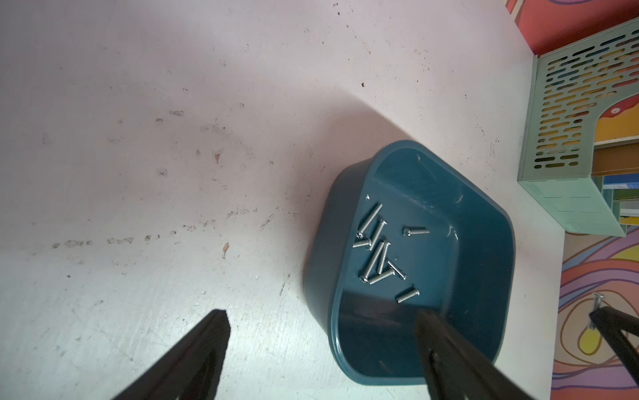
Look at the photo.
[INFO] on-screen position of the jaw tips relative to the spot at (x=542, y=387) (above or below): above
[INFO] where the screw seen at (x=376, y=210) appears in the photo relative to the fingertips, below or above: above
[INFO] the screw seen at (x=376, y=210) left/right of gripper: right
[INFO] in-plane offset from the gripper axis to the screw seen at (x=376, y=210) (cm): right by 5.9 and down by 2.9
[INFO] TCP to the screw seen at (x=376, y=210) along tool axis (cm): 13.9
